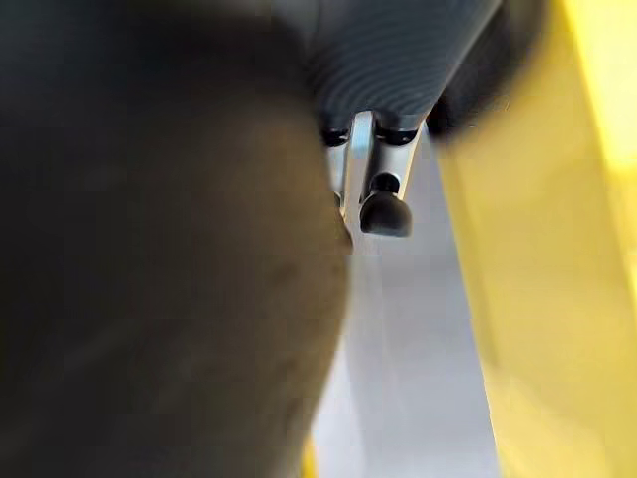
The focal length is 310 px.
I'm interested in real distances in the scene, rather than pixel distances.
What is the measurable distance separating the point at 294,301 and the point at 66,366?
42mm

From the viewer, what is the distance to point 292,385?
0.061m

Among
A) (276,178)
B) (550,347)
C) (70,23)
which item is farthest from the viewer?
(550,347)

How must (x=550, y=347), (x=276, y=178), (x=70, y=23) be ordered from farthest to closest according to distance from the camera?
(x=550, y=347)
(x=276, y=178)
(x=70, y=23)

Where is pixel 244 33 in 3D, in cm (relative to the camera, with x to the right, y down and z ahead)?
(-1.3, -4.7, 6.7)

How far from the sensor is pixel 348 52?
70 mm

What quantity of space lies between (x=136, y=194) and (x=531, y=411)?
149mm

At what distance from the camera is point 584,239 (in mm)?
123

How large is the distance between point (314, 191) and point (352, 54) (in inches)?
1.24

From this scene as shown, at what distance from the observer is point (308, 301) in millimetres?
75

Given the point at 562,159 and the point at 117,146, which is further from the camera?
the point at 562,159

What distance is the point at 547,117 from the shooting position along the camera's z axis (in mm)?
133

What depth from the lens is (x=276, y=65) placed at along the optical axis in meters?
0.074

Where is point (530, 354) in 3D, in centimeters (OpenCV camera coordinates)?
(8.6, 3.8, 12.0)

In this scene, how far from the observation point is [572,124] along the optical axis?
12.5cm

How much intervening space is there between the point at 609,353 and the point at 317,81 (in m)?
0.111

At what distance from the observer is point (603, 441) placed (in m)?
0.104

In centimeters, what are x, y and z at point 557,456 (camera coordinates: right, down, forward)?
(10.5, 8.3, 12.8)

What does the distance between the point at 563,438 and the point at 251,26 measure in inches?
6.98

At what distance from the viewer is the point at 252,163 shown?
0.234 feet

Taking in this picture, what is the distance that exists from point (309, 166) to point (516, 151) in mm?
112

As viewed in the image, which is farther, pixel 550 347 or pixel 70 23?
pixel 550 347

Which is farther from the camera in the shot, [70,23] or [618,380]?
[618,380]
